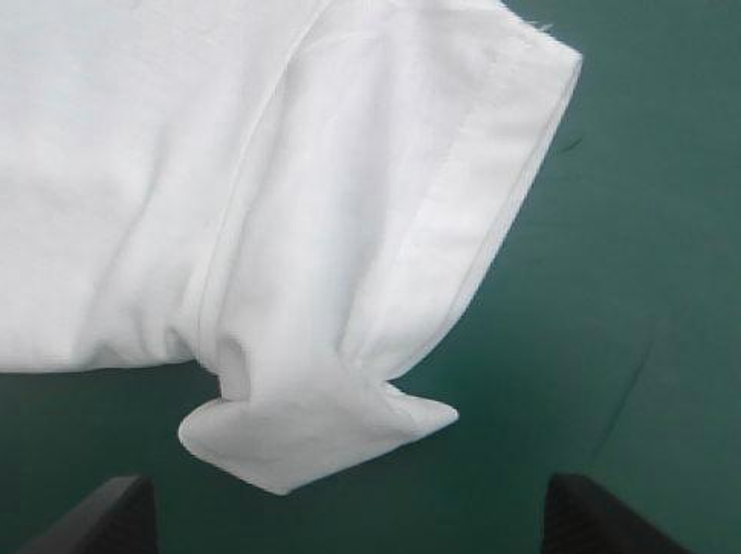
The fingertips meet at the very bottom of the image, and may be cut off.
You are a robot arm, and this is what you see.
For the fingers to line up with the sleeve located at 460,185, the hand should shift 38 millimetres right.
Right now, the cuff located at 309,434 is 99 millimetres from the gripper tips.
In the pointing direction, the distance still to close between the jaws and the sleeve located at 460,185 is 139 millimetres.
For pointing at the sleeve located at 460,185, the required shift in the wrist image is up.
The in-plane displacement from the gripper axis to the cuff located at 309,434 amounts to 10 millimetres left and 33 millimetres down.
